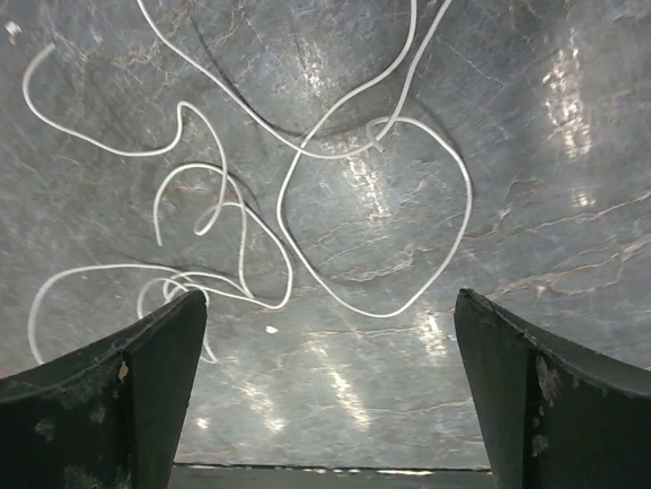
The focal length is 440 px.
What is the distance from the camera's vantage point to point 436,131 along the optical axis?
18.0 cm

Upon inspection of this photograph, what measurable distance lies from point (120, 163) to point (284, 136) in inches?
3.85

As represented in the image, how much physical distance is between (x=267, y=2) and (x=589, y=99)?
0.126 metres

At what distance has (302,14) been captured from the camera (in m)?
0.169

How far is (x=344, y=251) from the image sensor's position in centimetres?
22.7

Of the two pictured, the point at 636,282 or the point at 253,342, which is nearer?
the point at 636,282

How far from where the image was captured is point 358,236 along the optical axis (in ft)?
0.722

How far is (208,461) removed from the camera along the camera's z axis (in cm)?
41.0

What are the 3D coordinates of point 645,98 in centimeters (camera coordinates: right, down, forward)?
(11.3, -5.2, 15.2)

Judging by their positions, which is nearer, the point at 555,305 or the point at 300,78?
the point at 300,78

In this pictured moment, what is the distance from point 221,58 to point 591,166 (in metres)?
0.158

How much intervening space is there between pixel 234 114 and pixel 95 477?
158 mm

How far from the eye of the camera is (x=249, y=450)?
14.77 inches

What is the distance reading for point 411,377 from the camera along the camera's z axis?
268 mm

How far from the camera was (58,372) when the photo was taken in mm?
85

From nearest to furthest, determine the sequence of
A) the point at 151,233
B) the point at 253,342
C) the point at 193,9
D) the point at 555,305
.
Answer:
the point at 193,9
the point at 555,305
the point at 151,233
the point at 253,342

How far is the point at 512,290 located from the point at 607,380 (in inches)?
5.68

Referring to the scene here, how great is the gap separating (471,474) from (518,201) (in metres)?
0.217

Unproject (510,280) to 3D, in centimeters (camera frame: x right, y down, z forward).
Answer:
(8.9, 1.7, 21.0)

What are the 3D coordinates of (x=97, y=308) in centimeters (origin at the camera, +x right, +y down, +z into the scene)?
(-16.4, 4.6, 31.8)

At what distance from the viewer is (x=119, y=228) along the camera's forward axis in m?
0.265

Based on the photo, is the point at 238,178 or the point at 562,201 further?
the point at 238,178

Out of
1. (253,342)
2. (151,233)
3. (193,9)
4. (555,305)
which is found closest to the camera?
(193,9)
